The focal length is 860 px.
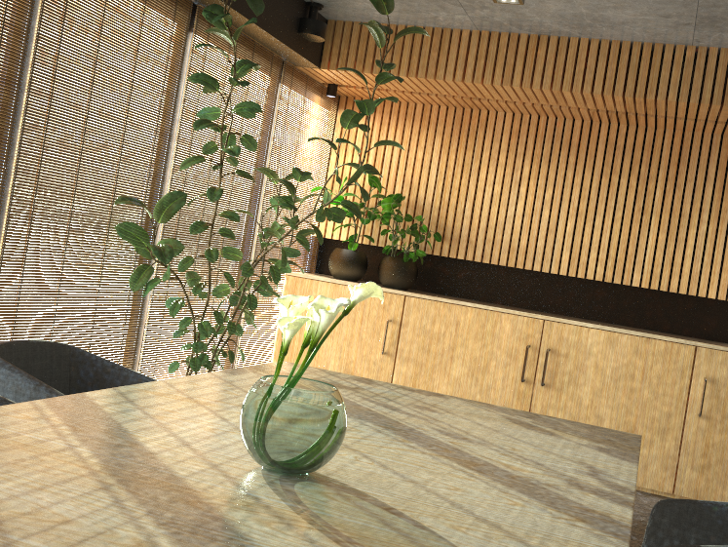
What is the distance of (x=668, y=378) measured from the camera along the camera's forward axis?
22.8ft

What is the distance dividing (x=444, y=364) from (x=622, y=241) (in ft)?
6.34

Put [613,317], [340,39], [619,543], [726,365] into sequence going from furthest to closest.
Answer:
1. [613,317]
2. [340,39]
3. [726,365]
4. [619,543]

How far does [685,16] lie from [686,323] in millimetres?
2955

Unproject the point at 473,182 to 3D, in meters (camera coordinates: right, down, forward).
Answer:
(1.03, -0.86, 8.12)

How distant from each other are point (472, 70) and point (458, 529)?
5.45 meters

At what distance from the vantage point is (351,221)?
851cm

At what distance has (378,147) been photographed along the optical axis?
8440 mm

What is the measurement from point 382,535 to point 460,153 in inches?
257

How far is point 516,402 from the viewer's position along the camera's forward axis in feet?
24.1

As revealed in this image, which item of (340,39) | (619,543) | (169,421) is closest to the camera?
(619,543)

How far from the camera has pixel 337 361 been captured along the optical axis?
25.8 ft

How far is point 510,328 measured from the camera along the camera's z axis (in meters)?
7.37

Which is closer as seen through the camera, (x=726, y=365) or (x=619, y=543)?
(x=619, y=543)

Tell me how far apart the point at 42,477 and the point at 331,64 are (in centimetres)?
588

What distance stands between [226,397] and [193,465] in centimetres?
101

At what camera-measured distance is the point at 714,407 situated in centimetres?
683

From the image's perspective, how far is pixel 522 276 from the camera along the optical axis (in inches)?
321

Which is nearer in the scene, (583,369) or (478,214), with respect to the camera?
(583,369)

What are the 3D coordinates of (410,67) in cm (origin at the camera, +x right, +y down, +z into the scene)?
(39, -172, 717)

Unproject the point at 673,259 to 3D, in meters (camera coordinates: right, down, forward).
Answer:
(2.79, -0.12, 7.71)

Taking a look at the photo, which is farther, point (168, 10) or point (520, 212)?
point (520, 212)

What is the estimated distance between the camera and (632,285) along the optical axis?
7.63 metres
